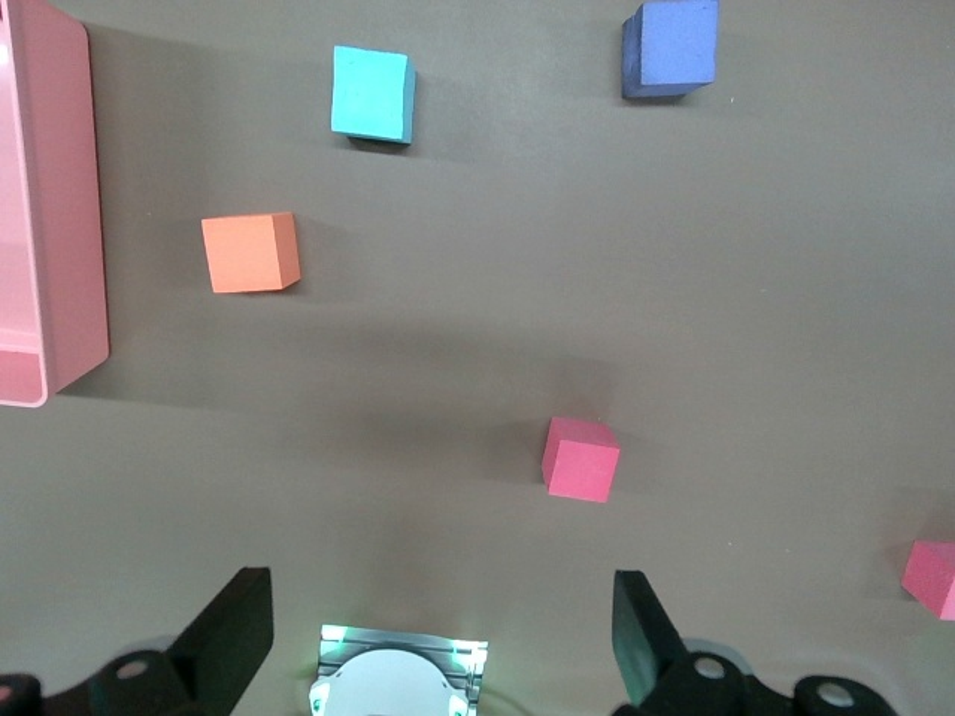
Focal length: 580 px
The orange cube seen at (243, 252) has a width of 74 mm.
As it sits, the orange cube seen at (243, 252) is 63 mm tall.
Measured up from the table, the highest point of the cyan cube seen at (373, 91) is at 63 mm.
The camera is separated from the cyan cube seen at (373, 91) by 447 mm.
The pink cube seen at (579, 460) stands 62 mm high.
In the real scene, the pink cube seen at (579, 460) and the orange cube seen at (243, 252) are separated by 350 mm, point to point.
